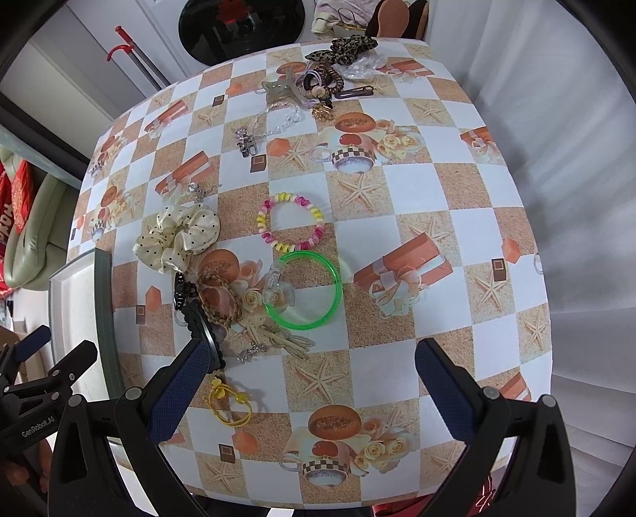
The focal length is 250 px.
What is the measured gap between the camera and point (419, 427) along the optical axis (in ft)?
0.655

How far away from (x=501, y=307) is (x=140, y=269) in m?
0.452

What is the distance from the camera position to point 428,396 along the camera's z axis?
207 mm

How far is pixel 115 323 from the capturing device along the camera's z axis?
0.878 feet

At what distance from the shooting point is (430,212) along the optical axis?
24.2 centimetres

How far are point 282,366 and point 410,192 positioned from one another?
0.230 m

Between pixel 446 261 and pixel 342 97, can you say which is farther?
pixel 342 97

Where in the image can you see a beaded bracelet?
(291, 224)

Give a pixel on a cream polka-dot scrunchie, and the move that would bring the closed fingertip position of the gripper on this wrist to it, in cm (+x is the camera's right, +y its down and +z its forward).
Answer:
[179, 235], offset (-15.0, -7.7, 11.6)

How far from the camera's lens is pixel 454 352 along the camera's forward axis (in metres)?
0.212

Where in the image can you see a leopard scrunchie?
(341, 49)

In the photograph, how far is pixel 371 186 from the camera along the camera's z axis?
255 millimetres

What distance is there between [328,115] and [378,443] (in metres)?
0.399

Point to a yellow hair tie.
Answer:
(230,401)

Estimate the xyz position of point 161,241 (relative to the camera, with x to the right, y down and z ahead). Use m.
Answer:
(-0.170, -0.035, 0.239)

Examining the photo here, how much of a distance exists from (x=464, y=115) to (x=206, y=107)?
0.413 m

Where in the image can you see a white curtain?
[576,158]

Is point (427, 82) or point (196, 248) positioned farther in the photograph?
point (427, 82)

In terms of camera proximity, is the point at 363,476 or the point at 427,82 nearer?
the point at 363,476

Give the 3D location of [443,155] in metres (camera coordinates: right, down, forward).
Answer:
(0.165, -0.147, 0.252)

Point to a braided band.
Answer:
(218, 296)

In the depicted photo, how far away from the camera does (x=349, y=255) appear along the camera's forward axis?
0.244m

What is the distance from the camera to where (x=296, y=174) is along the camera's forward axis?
0.882ft
